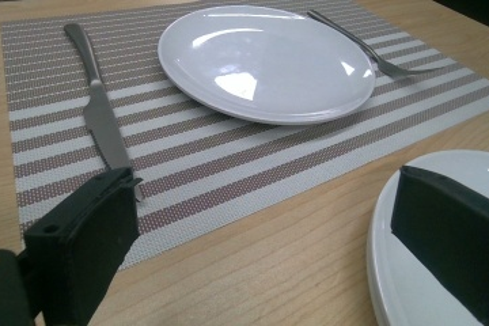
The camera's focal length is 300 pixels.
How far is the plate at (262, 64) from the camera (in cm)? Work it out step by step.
Real size ≈ 19.5 cm
Edge pixels: (158, 47), (374, 83)
Size in the image = √((374 − 158)² + (83 − 47)²) = 219 px
Depth = focal length × real size ÷ size in the image = 300 × 19.5 ÷ 219 = 26.7 cm
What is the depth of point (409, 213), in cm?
9.0
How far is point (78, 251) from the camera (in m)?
0.060
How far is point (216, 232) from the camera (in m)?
0.170
